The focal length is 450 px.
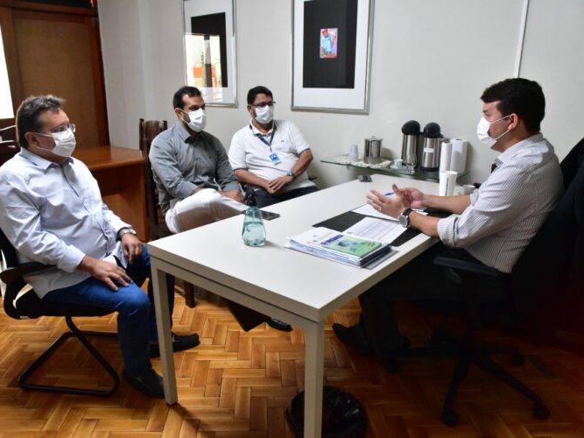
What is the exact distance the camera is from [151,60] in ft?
14.7

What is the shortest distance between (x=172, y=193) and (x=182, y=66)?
6.66 feet

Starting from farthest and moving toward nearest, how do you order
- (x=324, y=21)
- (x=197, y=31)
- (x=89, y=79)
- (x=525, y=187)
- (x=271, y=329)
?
(x=89, y=79) > (x=197, y=31) > (x=324, y=21) > (x=271, y=329) > (x=525, y=187)

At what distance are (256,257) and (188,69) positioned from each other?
3.16 meters

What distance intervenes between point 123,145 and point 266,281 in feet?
13.9

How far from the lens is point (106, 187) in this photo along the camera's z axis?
11.6ft

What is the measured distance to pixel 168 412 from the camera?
1.86 metres

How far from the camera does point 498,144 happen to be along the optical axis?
179cm

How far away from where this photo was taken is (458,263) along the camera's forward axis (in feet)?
5.19

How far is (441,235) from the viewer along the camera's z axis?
5.60 feet

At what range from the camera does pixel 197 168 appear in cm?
282

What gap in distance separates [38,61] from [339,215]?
4.30 metres

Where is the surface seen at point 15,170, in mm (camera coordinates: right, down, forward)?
(-1091, -192, 1732)

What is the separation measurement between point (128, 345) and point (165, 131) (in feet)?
4.68

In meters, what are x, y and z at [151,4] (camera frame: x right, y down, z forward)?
(-1.38, -2.09, 4.33)

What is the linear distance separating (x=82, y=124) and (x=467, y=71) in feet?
13.8

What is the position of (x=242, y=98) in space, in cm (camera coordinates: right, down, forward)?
(-42, -104, 385)

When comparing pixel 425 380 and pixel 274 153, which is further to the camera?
pixel 274 153

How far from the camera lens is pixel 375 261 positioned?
58.4 inches

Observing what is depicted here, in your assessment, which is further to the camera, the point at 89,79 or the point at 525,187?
the point at 89,79

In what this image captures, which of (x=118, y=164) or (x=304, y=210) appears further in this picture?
(x=118, y=164)

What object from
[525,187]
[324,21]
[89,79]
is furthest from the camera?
[89,79]

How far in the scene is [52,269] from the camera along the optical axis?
1.81 meters
